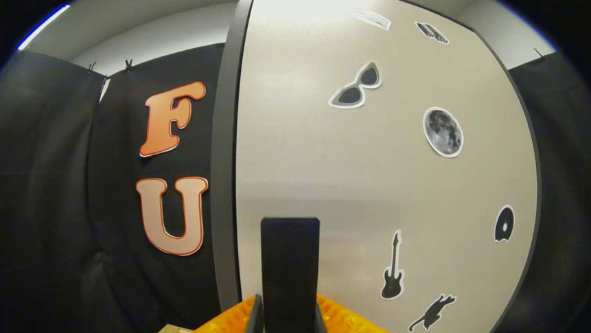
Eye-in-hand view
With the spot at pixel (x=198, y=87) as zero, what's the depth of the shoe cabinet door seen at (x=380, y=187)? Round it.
Approximately -56 cm
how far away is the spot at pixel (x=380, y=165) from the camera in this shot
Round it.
Approximately 15 cm
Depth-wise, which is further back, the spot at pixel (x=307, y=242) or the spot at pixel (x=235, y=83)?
The spot at pixel (x=235, y=83)
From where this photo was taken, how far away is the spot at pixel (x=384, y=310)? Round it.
Approximately 13 cm
